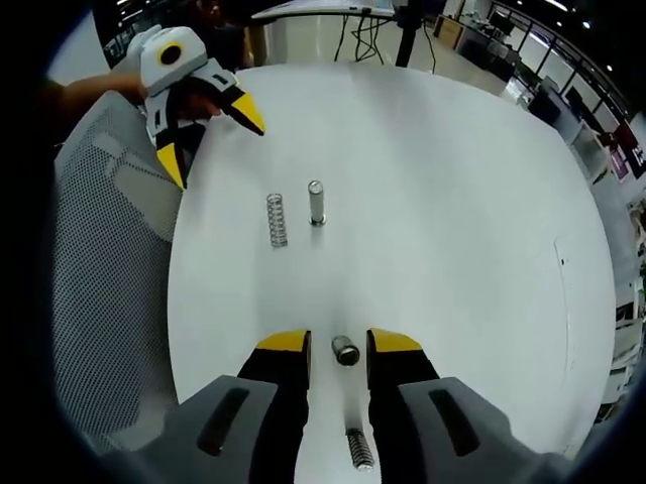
Query: Does the point at column 276, row 144 or the point at column 323, row 389 sit farther from the camera?
Result: The point at column 276, row 144
Query: Work out how far the point at column 278, row 290 is from the camera's viewpoint.
Result: 18.2 cm
Query: Determine the distance from the point at column 319, row 96 to the point at column 284, row 168.
Result: 16.9 cm
